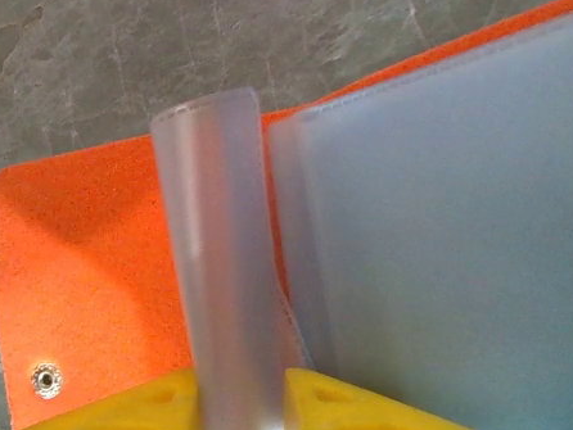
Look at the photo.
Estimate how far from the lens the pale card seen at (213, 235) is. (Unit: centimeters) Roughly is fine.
It's roughly 8 centimeters from the lens.
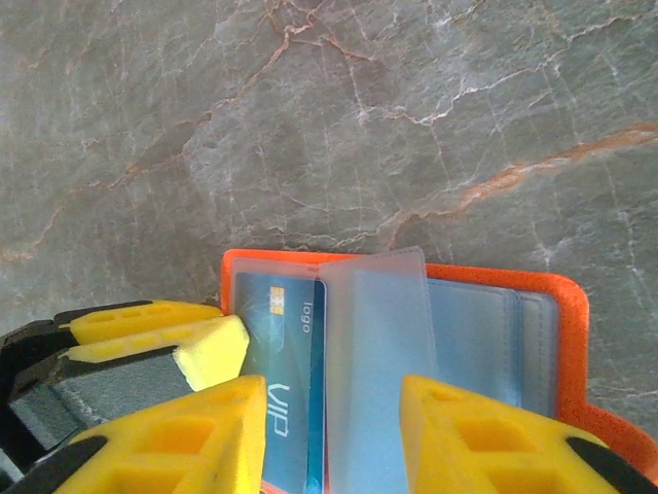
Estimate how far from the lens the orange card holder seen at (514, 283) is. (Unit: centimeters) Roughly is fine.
It's roughly 12 centimeters from the lens.
